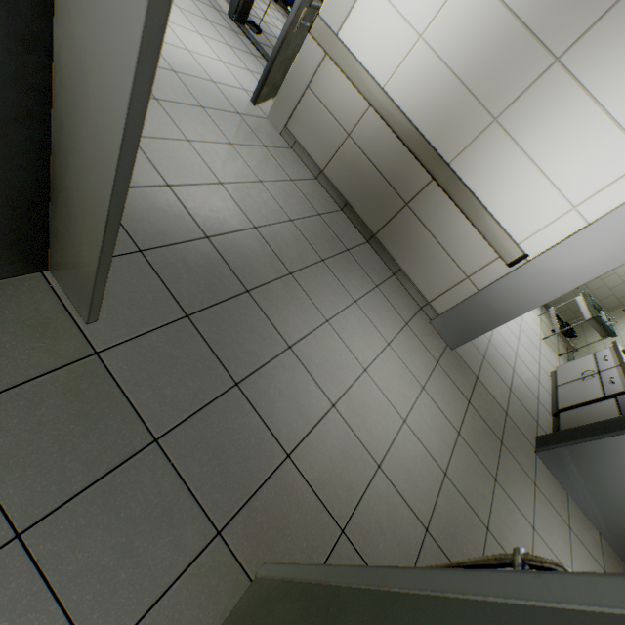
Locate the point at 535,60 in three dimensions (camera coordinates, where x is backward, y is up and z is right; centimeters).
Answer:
(-243, 196, 174)

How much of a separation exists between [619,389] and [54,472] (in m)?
5.32

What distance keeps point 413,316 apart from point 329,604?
9.28ft

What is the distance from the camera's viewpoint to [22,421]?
1219 mm

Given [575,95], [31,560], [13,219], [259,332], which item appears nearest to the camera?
[31,560]

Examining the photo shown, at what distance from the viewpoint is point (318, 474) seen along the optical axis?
5.98 feet

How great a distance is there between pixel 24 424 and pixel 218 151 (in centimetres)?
259

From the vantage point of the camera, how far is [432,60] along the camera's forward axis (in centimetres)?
279

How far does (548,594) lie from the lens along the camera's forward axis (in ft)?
1.94

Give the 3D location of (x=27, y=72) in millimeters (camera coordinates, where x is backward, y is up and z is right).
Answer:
(-885, 679, -806)

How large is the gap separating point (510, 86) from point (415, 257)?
1616 mm

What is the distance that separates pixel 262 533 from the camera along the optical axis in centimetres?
149

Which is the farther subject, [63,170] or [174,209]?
[174,209]

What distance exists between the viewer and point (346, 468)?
195 centimetres

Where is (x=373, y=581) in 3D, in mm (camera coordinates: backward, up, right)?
(-902, -777, 176)

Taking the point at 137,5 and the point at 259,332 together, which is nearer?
the point at 137,5

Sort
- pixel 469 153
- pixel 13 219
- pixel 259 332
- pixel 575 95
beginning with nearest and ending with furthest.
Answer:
pixel 13 219, pixel 259 332, pixel 575 95, pixel 469 153

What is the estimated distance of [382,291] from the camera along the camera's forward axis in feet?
10.9

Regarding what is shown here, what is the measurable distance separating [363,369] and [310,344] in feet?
1.72

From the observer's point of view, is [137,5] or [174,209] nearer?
[137,5]

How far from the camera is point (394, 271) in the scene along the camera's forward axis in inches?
144

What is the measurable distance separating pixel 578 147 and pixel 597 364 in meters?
3.40

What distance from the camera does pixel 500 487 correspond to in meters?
2.75
